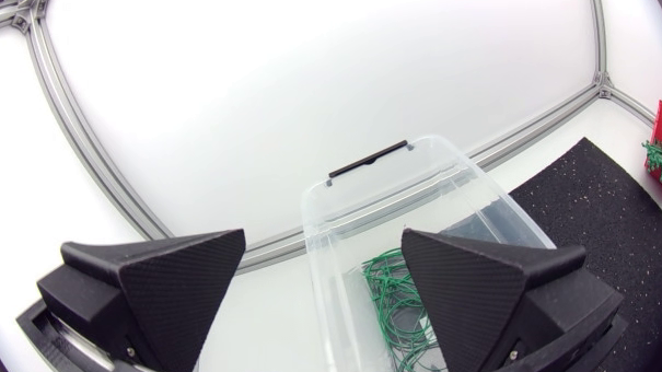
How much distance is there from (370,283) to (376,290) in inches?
0.59

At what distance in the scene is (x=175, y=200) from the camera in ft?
1.347

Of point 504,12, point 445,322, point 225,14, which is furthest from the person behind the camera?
point 504,12

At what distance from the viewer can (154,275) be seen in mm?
48

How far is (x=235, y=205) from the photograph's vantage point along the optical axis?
0.437m

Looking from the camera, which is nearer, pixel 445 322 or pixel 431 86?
pixel 445 322

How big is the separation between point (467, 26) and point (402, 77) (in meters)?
0.161

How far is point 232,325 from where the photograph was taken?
0.394 metres

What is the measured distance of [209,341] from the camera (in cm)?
37.3

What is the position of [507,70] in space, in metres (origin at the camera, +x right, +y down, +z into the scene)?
(0.356, -0.223, 0.365)

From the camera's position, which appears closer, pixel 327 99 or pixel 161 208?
pixel 327 99

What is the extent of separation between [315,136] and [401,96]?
15.3 centimetres

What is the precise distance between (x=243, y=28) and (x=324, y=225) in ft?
0.921

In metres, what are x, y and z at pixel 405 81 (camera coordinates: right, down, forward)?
(0.120, -0.164, 0.357)

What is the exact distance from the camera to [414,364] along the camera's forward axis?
0.782 ft

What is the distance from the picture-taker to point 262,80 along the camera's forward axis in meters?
0.322

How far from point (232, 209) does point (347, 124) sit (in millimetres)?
262

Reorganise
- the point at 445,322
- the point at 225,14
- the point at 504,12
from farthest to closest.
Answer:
the point at 504,12
the point at 225,14
the point at 445,322

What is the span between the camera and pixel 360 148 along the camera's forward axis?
0.415 m

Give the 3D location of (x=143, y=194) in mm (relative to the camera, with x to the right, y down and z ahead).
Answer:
(-367, 22, 389)

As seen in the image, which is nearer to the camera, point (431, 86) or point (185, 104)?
point (185, 104)

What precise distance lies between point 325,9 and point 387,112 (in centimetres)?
18.9

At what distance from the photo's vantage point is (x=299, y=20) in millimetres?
281
